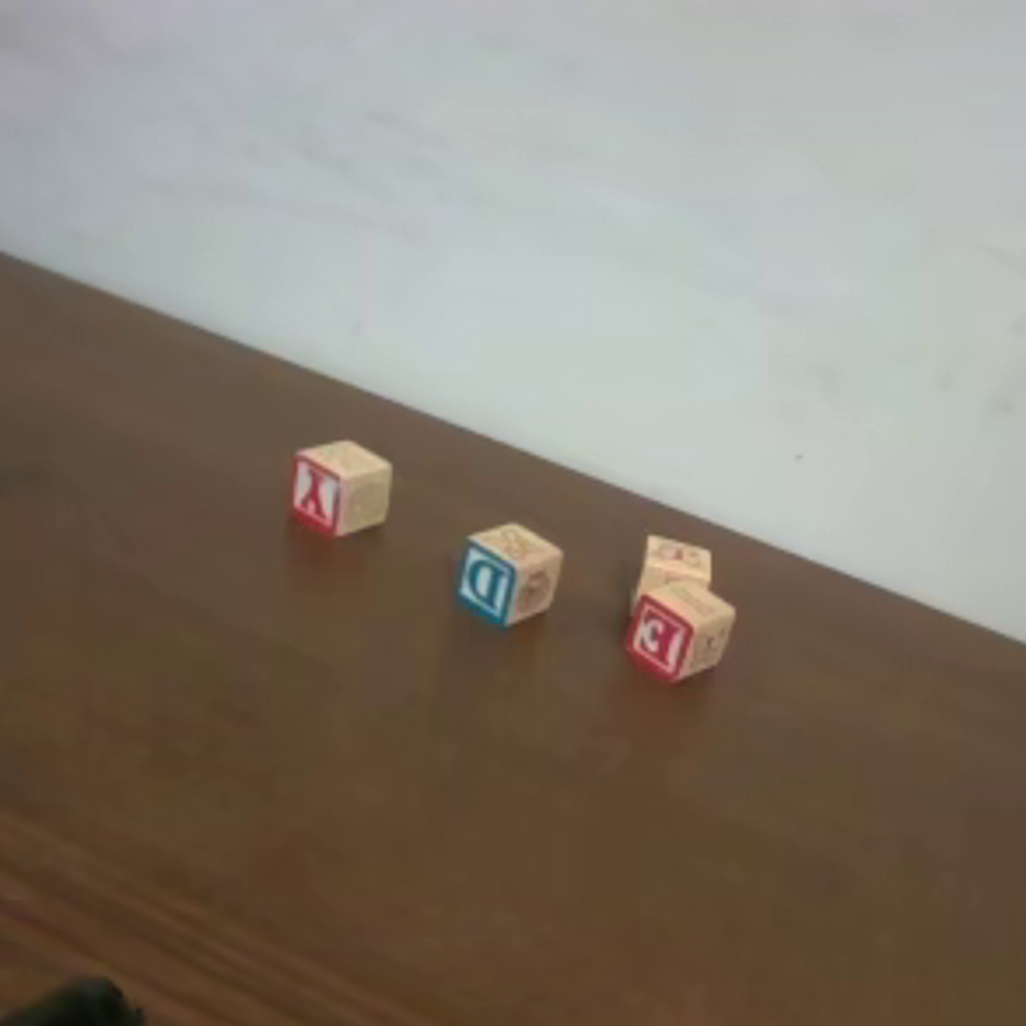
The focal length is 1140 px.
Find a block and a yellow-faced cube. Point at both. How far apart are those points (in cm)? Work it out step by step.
Block: at (513, 562), depth ≈ 46.8 cm
Yellow-faced cube: at (677, 562), depth ≈ 51.2 cm
Offset in the image plane ≈ 6.7 cm
Depth offset = 51.2 − 46.8 = 4.4 cm
Distance = √(offset in the image plane² + depth offset²) = √(6.7² + 4.4²) = 8.0 cm
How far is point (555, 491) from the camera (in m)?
0.615
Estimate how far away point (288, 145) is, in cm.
62.0
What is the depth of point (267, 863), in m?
0.330
